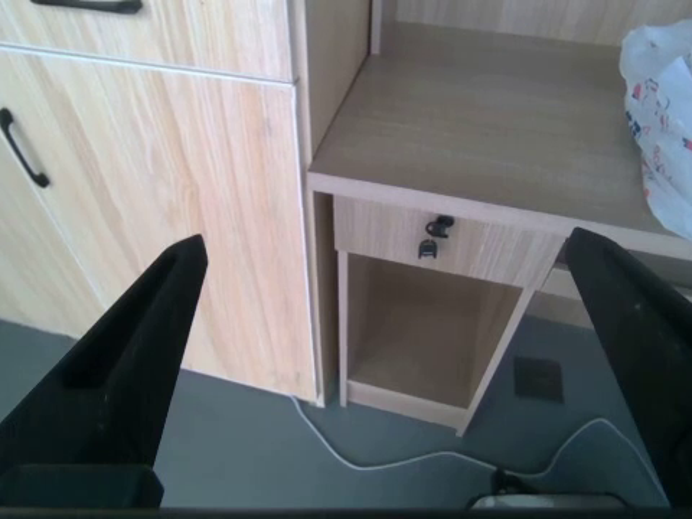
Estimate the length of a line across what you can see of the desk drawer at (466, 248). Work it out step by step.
Real size ~ 27.1 cm
Opposite edges: (335, 225), (552, 263)
Size in pixels = sqrt((552 - 335)**2 + (263 - 225)**2) = 220 px
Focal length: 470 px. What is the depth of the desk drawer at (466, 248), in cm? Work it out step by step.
Distance = focal length * real size / size in pixels = 470 * 27.1 / 220 = 57.9 cm
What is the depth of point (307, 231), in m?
0.610
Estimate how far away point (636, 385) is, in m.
0.099
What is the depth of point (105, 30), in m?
0.463
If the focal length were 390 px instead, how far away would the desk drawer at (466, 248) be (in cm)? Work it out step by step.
Distance = focal length * real size / size in pixels = 390 * 27.1 / 220 = 48.0 cm
